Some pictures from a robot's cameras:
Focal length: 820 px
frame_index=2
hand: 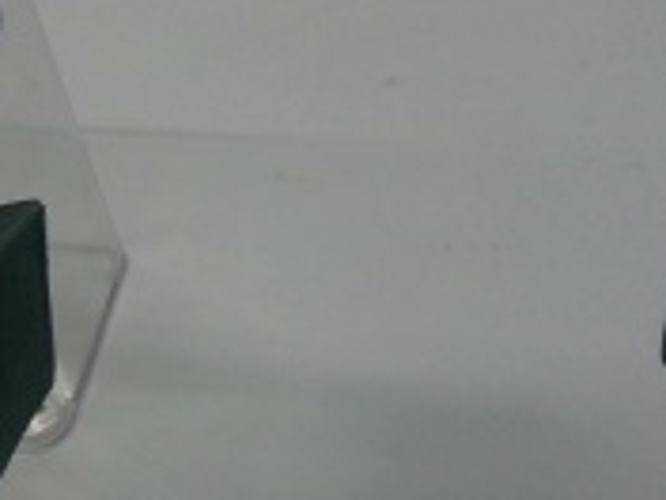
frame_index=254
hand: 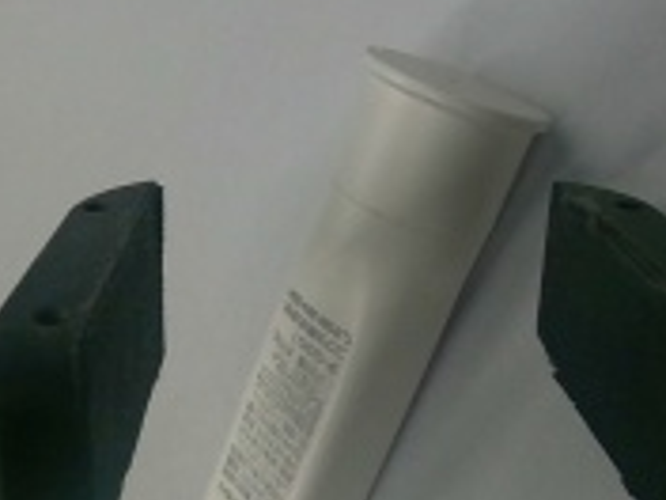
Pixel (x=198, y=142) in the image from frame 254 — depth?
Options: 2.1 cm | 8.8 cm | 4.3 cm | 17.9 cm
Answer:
17.9 cm
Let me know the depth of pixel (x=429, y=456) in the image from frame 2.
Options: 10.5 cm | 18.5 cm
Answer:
18.5 cm
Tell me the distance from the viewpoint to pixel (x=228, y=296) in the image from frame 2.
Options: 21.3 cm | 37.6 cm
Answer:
21.3 cm
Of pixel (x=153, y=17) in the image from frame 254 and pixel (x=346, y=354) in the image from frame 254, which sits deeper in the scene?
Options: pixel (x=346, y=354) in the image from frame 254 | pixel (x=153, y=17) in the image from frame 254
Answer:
pixel (x=153, y=17) in the image from frame 254
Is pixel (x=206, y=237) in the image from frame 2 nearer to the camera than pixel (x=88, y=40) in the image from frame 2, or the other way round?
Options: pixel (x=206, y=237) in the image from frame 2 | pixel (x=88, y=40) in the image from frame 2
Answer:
pixel (x=206, y=237) in the image from frame 2
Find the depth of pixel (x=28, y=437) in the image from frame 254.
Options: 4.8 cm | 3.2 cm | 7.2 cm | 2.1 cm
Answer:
7.2 cm
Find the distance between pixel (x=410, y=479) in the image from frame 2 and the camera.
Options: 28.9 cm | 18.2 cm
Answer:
18.2 cm
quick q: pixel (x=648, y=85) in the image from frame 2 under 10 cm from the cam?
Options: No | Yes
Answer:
No
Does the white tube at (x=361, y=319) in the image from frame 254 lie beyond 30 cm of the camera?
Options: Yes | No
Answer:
No
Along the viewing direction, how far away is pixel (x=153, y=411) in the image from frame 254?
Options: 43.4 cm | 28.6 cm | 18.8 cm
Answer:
18.8 cm
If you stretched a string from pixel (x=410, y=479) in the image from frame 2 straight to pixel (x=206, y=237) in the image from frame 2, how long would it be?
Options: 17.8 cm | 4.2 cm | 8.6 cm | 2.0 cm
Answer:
8.6 cm
